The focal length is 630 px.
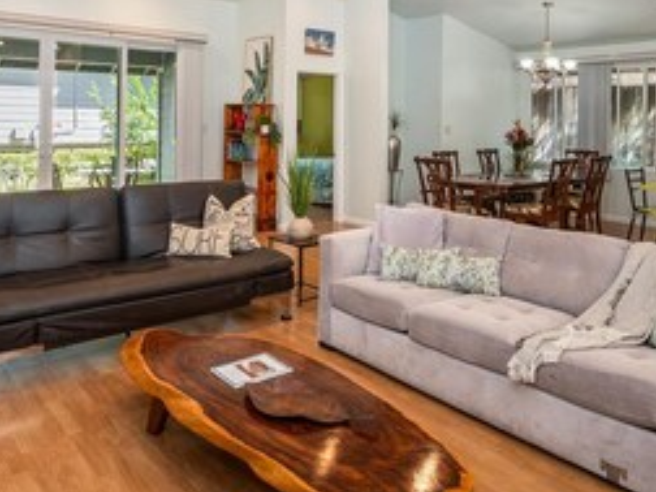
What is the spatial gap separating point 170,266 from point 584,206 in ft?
14.2

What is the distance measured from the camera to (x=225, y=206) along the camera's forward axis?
443 centimetres

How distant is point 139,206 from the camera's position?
4172 mm

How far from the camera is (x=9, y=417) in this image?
10.1ft

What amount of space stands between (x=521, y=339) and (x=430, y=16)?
6.26 metres

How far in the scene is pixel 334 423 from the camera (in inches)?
90.2

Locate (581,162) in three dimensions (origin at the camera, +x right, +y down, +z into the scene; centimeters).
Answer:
(263, -90, 633)

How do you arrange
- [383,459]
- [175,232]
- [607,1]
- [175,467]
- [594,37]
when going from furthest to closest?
[594,37] → [607,1] → [175,232] → [175,467] → [383,459]

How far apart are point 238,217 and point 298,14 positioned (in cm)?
327

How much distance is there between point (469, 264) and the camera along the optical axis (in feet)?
11.4

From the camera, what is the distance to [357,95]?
23.5 feet

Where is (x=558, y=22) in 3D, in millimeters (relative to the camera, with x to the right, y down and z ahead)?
(2897, -2827, 7391)

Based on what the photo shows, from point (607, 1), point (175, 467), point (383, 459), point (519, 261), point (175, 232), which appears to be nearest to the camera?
point (383, 459)

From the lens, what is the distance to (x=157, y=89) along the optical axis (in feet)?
23.9

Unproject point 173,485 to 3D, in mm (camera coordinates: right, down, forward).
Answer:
(-570, 855, 2573)

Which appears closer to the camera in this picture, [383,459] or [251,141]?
[383,459]

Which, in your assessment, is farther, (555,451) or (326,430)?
(555,451)

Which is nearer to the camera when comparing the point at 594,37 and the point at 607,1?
the point at 607,1

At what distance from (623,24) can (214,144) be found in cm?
517

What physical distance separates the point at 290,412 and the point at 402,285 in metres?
1.43

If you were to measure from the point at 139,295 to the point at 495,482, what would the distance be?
203 cm

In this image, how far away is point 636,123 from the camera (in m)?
8.00

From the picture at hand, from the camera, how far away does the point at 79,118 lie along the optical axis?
269 inches
